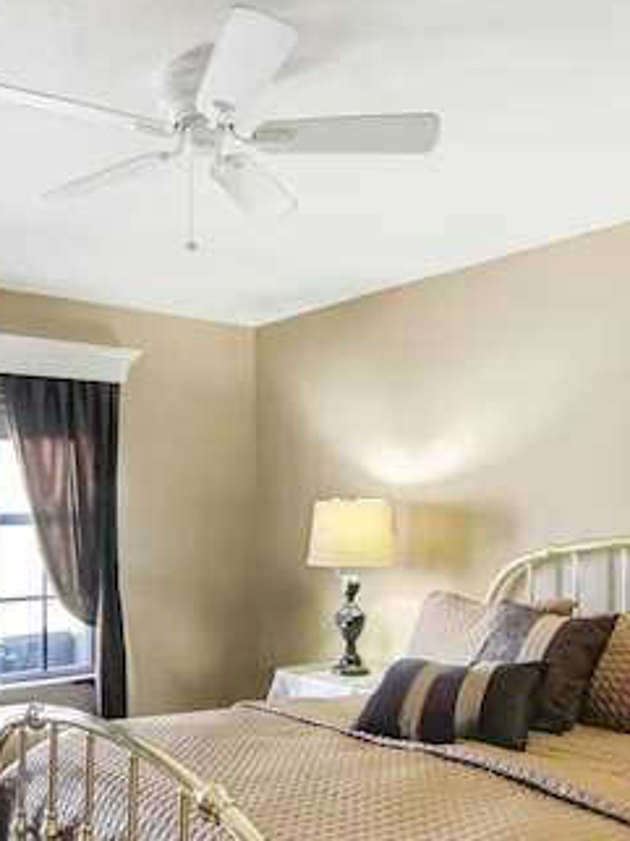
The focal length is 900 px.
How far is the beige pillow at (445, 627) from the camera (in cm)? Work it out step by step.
Edges: (463, 595), (441, 663)
True size: about 25.0 cm
Size in pixels = sqrt((463 - 441)^2 + (663 - 595)^2) = 71 px
Distance from the camera = focal length * true size / size in pixels = 900 * 25.0 / 71 = 316.9 cm
